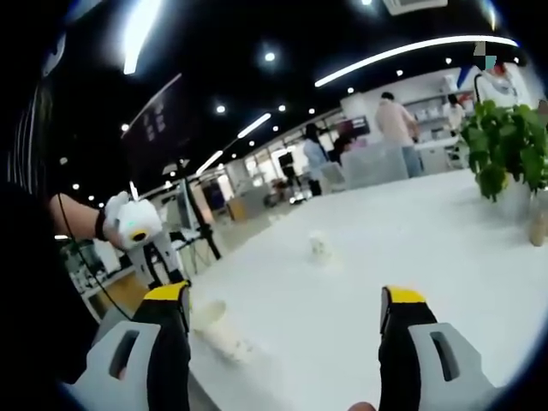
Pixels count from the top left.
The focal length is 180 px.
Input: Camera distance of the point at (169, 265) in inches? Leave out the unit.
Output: 9.0
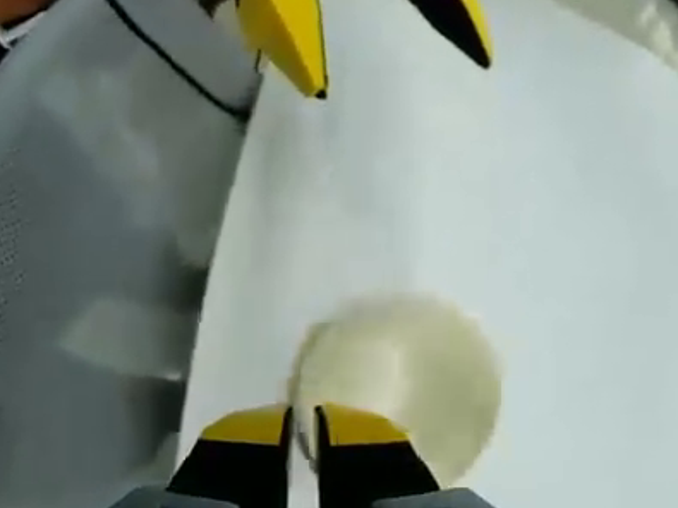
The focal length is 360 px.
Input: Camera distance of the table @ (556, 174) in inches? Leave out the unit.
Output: 11.3
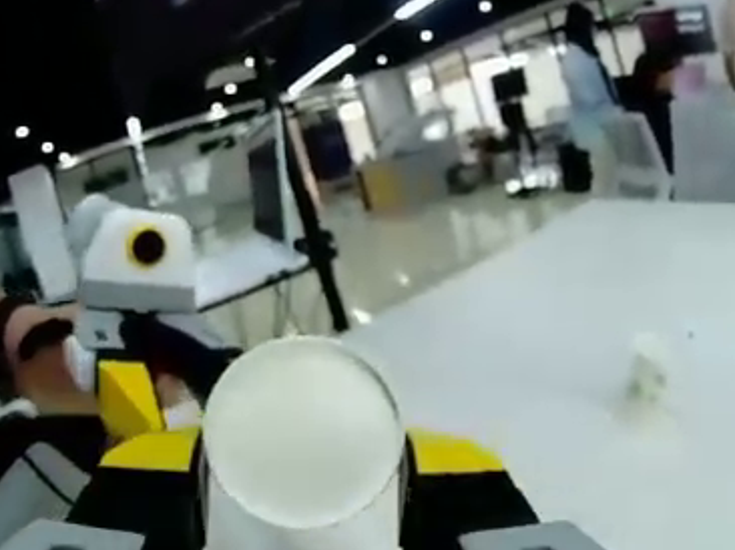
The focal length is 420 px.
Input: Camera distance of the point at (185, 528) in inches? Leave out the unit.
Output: 2.4
